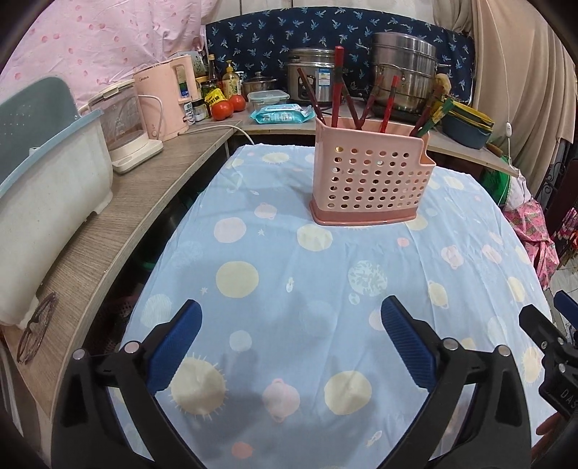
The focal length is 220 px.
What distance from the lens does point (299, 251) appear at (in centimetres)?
28.8

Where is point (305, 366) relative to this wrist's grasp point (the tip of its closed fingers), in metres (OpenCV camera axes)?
(0.016, 0.094, 0.058)

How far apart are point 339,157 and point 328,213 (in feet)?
0.28

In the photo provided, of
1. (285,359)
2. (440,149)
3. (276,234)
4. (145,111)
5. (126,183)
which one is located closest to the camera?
(285,359)

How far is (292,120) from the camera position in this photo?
2.059 feet

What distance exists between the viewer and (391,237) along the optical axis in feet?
1.00

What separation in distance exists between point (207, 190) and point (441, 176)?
546mm

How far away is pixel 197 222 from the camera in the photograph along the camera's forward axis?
33.1cm

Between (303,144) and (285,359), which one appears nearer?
(285,359)

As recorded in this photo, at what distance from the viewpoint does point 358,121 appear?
10.35 inches

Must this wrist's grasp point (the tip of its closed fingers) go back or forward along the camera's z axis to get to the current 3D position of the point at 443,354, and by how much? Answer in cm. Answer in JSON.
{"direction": "back", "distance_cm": 7.8}

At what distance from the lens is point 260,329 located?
216 millimetres

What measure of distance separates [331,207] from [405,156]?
0.13m

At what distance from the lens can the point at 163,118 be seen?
19.47 inches

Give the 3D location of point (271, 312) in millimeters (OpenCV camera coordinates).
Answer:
(-20, 86, 230)

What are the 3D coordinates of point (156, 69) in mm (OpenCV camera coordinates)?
(-358, -443, 393)

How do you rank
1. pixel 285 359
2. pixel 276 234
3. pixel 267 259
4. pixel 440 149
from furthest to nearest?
1. pixel 440 149
2. pixel 276 234
3. pixel 267 259
4. pixel 285 359

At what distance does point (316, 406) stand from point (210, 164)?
542mm

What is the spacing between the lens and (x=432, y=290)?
0.24 m

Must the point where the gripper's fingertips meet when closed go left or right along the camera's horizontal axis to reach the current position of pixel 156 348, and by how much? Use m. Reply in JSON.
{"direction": "left", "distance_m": 0.045}

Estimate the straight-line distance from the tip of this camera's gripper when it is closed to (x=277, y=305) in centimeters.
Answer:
11.5

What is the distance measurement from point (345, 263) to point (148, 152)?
0.50 m

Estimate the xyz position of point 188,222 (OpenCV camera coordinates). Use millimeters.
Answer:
(-163, -19, 333)

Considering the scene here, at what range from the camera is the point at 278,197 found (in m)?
0.37

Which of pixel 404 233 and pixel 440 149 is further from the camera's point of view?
pixel 440 149

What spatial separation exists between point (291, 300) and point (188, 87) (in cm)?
61.9

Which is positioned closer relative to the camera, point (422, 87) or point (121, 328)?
point (121, 328)
